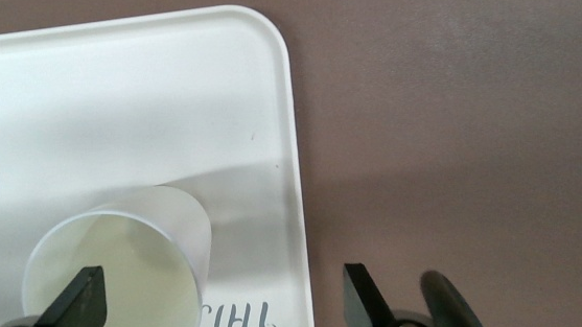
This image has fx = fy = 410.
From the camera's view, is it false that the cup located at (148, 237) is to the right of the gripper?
yes

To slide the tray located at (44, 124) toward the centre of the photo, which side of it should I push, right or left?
left

